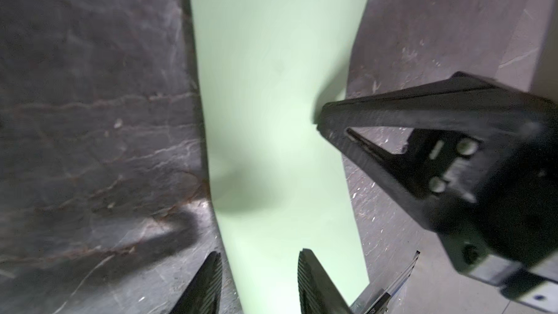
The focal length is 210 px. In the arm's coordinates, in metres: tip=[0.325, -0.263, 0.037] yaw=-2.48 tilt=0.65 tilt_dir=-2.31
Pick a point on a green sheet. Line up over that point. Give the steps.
Green sheet: at (276, 22)
Where the gripper would land: (232, 234)
Gap right in the image ≈ 0.022 m
Gap up in the image ≈ 0.095 m
Image right, in the arm's axes = (cos(yaw), sin(yaw)) = (cos(-2.48), sin(-2.48)) = (-0.789, -0.614)
Image up, in the arm's axes = (-sin(yaw), cos(yaw)) = (0.614, -0.789)
Move = gap right × image right + gap up × image up = 0.022 × (-0.789, -0.614) + 0.095 × (0.614, -0.789) = (0.041, -0.088) m
Target = tip + move = (0.325, -0.263) + (0.041, -0.088) = (0.366, -0.351) m
Length of the move = √(0.041² + (-0.088)²) = 0.097 m
Lined up before the move (within 0.02 m)? 0.097 ≥ 0.02, so no
